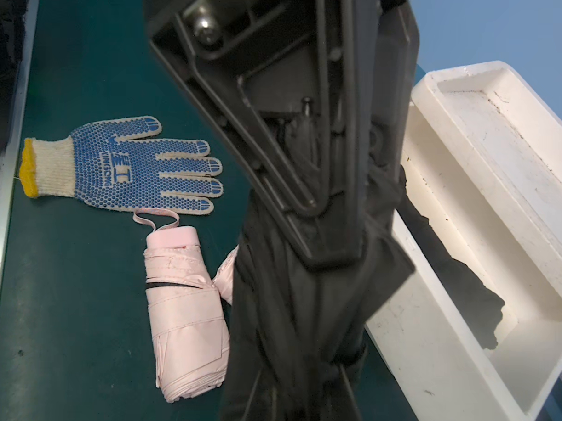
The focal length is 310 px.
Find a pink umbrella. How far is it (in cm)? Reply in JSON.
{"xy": [185, 317], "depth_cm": 30.6}
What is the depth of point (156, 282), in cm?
32.7
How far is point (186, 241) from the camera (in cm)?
35.9
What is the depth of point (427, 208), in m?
0.365
